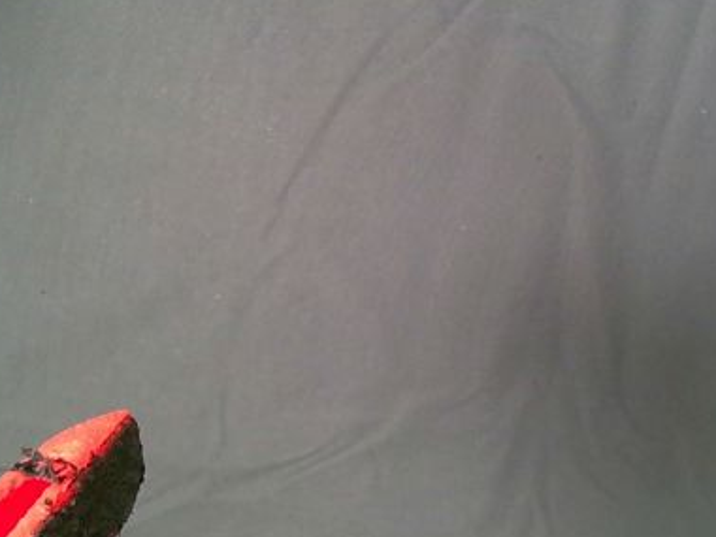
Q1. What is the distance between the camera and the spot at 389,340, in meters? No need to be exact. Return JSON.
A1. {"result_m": 0.35}

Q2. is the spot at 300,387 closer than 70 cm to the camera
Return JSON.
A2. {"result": true}

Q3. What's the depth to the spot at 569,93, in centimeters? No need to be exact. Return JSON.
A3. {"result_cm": 32}

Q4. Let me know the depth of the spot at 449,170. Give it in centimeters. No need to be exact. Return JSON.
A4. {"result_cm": 33}

